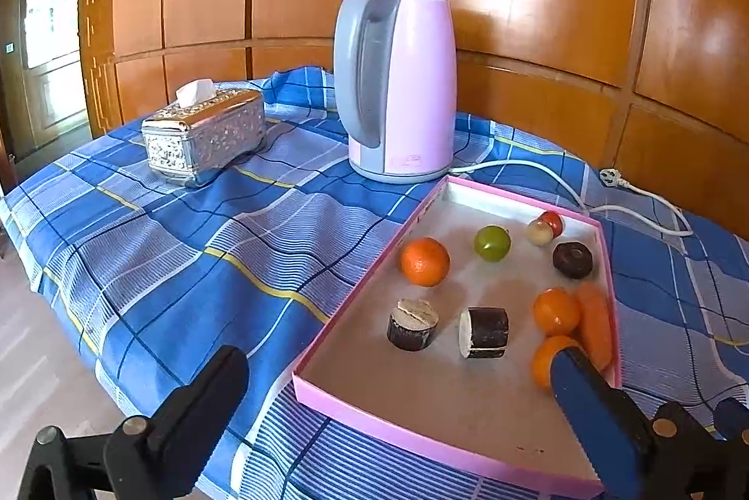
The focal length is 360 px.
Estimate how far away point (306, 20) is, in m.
0.607
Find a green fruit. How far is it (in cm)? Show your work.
Position in the image: (491, 241)
Edges: (477, 231), (507, 253)
Span in the image = √((507 - 477)² + (253 - 231)²) = 37 px
Real span ≈ 3.3 cm
Depth = focal length × real span / span in the image = 360 × 3.3 / 37 = 32.1 cm
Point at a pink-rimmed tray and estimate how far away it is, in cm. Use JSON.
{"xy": [482, 417], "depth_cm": 19.7}
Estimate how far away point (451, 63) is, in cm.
39.8
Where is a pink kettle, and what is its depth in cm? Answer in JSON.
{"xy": [393, 49], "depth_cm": 35.5}
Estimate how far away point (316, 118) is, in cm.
63.4
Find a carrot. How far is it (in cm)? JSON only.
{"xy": [596, 321], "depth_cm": 23.2}
